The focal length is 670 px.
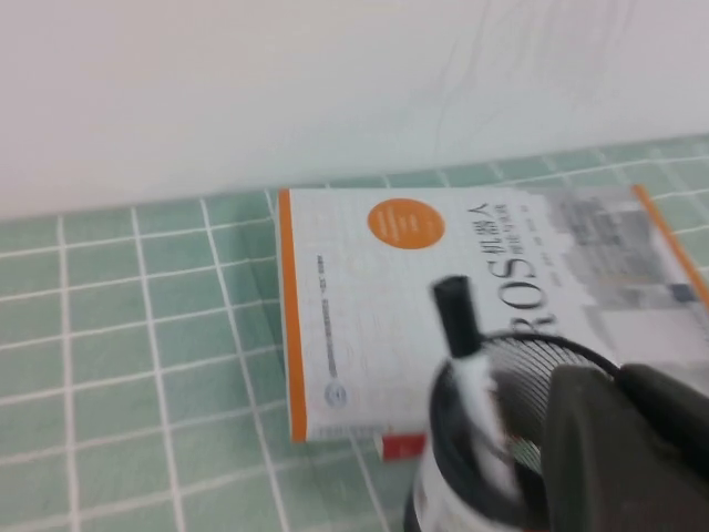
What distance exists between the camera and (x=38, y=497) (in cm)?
34.5

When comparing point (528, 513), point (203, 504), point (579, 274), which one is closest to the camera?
point (528, 513)

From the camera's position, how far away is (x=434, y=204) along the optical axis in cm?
49.8

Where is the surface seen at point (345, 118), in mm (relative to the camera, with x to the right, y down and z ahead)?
(-2, -119, 510)

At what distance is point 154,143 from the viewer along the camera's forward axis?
0.485m

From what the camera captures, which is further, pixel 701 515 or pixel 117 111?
pixel 117 111

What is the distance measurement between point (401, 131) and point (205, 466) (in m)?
0.300

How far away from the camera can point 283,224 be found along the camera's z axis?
1.524 feet

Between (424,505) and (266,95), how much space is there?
0.306 metres

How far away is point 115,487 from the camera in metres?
0.352

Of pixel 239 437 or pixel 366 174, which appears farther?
pixel 366 174

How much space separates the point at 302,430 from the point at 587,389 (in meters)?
0.267

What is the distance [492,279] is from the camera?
1.469ft

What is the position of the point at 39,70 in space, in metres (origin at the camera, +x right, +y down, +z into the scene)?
(-0.193, -0.128, 0.425)

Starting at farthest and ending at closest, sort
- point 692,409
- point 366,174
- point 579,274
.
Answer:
1. point 366,174
2. point 579,274
3. point 692,409

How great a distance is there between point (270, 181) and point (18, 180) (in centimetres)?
18.1

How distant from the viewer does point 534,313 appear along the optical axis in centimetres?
42.9

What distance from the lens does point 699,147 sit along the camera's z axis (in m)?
0.626

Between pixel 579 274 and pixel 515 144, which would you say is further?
pixel 515 144

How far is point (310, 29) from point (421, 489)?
304 mm

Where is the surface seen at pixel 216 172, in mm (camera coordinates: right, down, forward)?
(-101, -79, 518)

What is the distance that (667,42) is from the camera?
0.535m

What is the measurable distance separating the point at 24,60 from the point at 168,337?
0.192m
